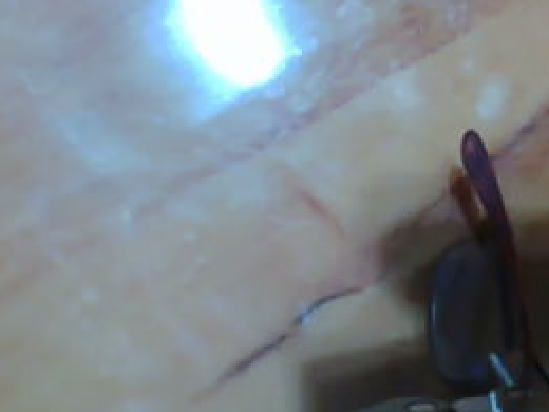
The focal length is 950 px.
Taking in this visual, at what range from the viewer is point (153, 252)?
0.322m

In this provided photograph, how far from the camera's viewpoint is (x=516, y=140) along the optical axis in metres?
0.332

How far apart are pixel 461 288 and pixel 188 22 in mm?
131

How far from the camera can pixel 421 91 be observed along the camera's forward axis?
1.075 feet

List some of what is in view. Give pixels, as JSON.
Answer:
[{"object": "glasses", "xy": [465, 307]}]

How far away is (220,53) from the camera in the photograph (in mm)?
320

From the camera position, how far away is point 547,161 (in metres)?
0.334

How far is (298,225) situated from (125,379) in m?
0.075

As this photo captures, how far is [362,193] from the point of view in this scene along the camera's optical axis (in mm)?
327

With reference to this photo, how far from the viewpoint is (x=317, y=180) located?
12.83 inches

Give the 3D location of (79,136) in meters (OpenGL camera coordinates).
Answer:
(-0.063, 0.023, -0.317)

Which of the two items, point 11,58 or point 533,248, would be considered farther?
point 533,248

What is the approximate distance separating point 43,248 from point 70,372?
4.1 centimetres

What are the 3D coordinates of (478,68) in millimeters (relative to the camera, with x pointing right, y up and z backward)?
(72, 48, -329)

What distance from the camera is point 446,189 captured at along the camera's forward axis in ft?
1.084

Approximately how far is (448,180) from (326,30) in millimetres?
67
